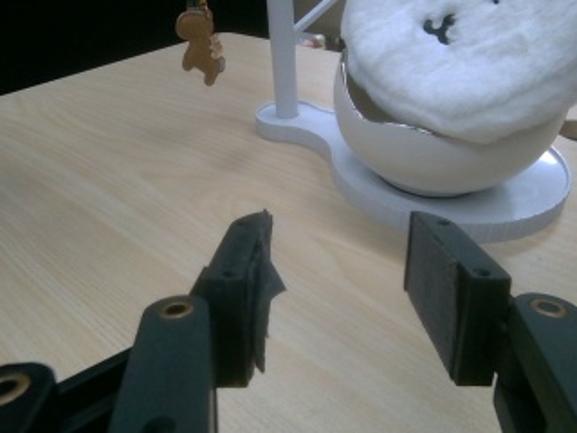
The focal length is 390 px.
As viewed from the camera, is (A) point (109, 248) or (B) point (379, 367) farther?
(A) point (109, 248)

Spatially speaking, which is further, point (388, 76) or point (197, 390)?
point (388, 76)

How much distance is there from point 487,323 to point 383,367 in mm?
110

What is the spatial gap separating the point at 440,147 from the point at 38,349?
0.222 meters

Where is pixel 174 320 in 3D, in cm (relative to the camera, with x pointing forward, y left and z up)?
(6.7, 1.9, -1.8)

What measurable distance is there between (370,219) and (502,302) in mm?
184

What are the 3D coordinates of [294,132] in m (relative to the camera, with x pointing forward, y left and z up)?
(0.335, -0.006, 0.072)

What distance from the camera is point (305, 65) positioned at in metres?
0.499

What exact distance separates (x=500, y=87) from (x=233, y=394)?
0.579 feet

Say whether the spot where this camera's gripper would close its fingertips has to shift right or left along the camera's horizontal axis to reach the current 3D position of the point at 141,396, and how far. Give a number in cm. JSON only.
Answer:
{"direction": "left", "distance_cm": 3.2}

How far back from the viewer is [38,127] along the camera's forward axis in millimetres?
388

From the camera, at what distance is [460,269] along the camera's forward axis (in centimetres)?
7.5

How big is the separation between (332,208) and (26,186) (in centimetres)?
23.7

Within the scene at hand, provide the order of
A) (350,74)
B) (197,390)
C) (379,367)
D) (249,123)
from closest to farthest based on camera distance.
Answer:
(197,390) → (379,367) → (350,74) → (249,123)

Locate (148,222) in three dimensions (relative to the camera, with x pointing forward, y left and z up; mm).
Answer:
(265, 93, -4)

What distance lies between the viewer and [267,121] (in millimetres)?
345

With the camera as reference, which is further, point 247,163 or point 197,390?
point 247,163

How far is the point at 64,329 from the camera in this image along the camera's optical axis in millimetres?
201

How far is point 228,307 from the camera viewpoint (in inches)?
2.88

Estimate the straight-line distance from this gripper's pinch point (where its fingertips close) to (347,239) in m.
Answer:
0.131

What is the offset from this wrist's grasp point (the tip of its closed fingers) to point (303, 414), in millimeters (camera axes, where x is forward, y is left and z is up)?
(48, 7, -72)

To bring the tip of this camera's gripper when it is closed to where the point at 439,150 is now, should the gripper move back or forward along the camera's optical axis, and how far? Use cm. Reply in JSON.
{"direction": "forward", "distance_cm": 8.4}

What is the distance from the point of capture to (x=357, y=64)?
0.733ft

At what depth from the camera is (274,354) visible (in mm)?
182

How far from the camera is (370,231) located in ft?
0.805

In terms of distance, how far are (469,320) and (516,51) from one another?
149 millimetres

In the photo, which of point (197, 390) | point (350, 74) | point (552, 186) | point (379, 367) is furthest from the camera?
point (552, 186)
